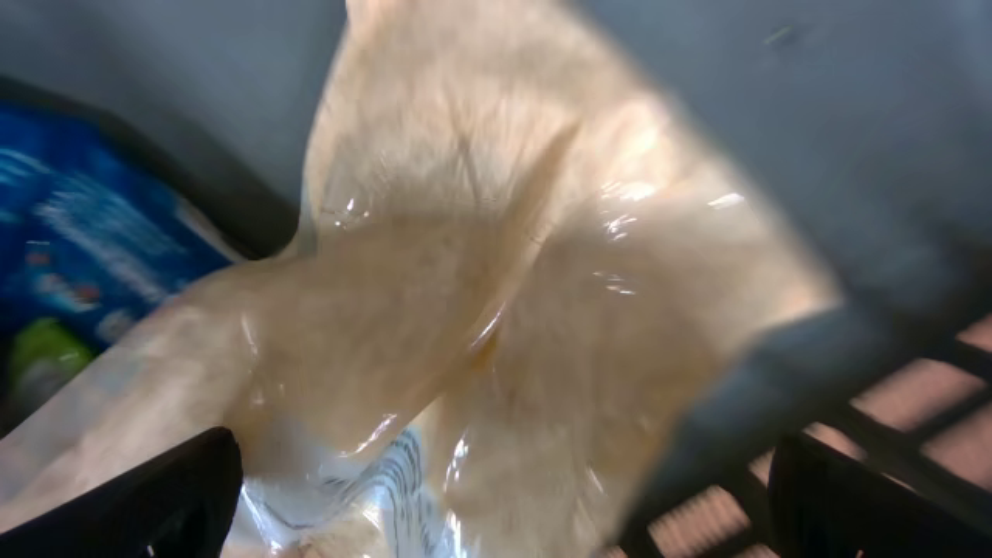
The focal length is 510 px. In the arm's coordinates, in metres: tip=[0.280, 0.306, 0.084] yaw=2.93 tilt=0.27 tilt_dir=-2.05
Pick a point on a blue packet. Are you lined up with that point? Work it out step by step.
Blue packet: pixel (109, 245)
Spot straight below the gripper: (482, 368)
Offset right in the image ≈ -0.086 m
Offset up in the image ≈ 0.037 m
Image right, in the arm's axes = (cos(yaw), sin(yaw)) = (cos(2.93), sin(2.93)) = (-0.978, 0.210)
Image up, in the arm's axes = (-sin(yaw), cos(yaw)) = (-0.210, -0.978)
Move = offset right · image right + offset up · image up = -0.086 · (-0.978, 0.210) + 0.037 · (-0.210, -0.978) = (0.076, -0.054) m
Goal = tip + move = (0.280, 0.306) + (0.076, -0.054) = (0.356, 0.252) m
Distance to move = √(0.076² + (-0.054)²) = 0.093 m
Lined up (within 0.02 m)? 0.093 ≥ 0.02, so no
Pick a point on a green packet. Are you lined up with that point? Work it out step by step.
Green packet: pixel (50, 355)
Spot straight below the gripper: (482, 368)
Offset right in the image ≈ -0.102 m
Offset up in the image ≈ 0.011 m
Image right, in the arm's axes = (cos(yaw), sin(yaw)) = (cos(2.93), sin(2.93)) = (-0.978, 0.210)
Image up, in the arm's axes = (-sin(yaw), cos(yaw)) = (-0.210, -0.978)
Move = offset right · image right + offset up · image up = -0.102 · (-0.978, 0.210) + 0.011 · (-0.210, -0.978) = (0.097, -0.032) m
Goal = tip + move = (0.280, 0.306) + (0.097, -0.032) = (0.377, 0.274) m
Distance to move = √(0.097² + (-0.032)²) = 0.102 m
Lined up (within 0.02 m)? 0.102 ≥ 0.02, so no
